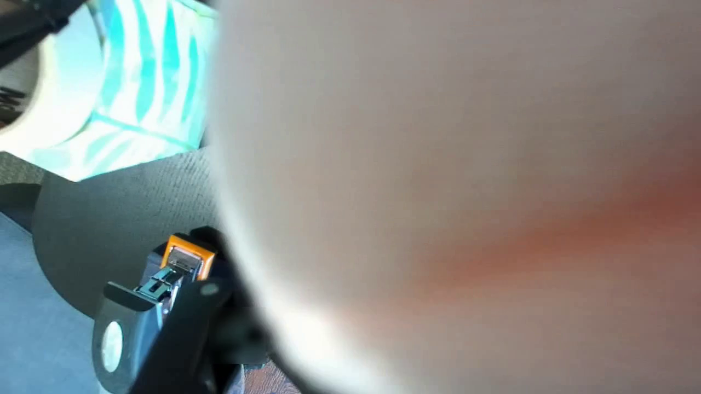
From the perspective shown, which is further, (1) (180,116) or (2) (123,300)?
(1) (180,116)

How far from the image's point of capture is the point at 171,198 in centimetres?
35.3

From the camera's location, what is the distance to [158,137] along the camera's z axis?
0.267 meters

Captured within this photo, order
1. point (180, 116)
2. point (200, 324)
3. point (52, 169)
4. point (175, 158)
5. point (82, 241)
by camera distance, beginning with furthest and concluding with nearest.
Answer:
1. point (82, 241)
2. point (175, 158)
3. point (180, 116)
4. point (52, 169)
5. point (200, 324)

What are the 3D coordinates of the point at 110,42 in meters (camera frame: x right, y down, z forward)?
(-0.117, -0.075, 0.194)

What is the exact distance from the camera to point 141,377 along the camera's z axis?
0.079 m

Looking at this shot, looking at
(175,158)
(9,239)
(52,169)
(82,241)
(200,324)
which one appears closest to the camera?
(200,324)

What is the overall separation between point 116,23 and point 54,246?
0.280 metres

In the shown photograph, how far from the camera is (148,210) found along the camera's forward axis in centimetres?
35.9

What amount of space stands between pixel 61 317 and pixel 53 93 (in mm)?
773

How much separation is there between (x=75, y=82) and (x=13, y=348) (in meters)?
0.887

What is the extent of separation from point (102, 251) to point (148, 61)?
22.9cm

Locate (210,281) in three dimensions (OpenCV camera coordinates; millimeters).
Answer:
(-38, 22, 108)

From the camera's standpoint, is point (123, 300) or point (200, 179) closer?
point (123, 300)

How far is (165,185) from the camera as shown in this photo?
0.351m

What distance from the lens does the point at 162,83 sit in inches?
9.72

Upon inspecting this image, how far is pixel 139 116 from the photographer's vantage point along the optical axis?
0.778ft

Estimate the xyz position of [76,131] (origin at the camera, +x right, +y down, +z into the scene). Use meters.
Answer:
(-0.137, -0.033, 0.199)

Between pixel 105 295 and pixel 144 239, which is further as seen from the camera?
pixel 144 239

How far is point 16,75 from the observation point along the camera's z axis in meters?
0.182

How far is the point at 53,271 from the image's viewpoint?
1.264 ft

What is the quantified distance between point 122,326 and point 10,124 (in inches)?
4.67

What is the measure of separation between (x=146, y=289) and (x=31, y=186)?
80.7 centimetres
